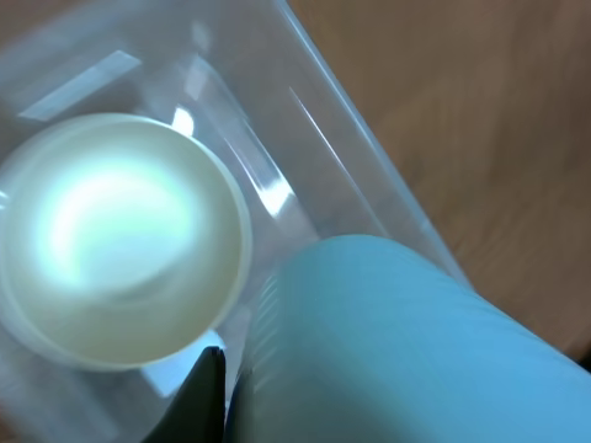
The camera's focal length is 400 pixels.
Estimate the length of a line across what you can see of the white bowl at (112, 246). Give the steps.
Physical size ≈ 16.8 cm
Opposite edges: (113, 115), (113, 368)
Size in the image = 368 - 115 = 253 px
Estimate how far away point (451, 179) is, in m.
0.44
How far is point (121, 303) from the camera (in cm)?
31.4
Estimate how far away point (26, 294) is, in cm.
27.3
